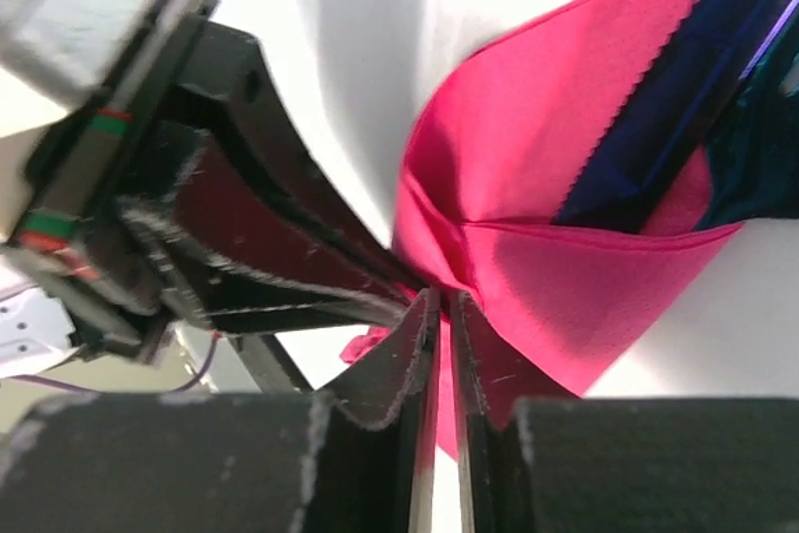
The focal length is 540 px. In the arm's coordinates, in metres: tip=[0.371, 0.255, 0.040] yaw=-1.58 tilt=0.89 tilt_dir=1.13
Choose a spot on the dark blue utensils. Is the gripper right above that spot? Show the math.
Dark blue utensils: at (776, 67)
Where the gripper would land: (503, 265)
Offset right in the picture ≈ 0.058 m
Offset up in the picture ≈ 0.069 m
Picture right, in the arm's axes = (cos(yaw), sin(yaw)) = (cos(-1.58), sin(-1.58)) = (-0.009, -1.000)
Picture up, in the arm's axes = (-sin(yaw), cos(yaw)) = (1.000, -0.009)
Move = offset right × picture right + offset up × picture up = 0.058 × (-0.009, -1.000) + 0.069 × (1.000, -0.009) = (0.068, -0.059) m
New position = tip + move = (0.371, 0.255) + (0.068, -0.059) = (0.439, 0.196) m
Length of the move = √(0.068² + (-0.059)²) = 0.090 m
Lined up (within 0.02 m)? 0.090 ≥ 0.02, so no
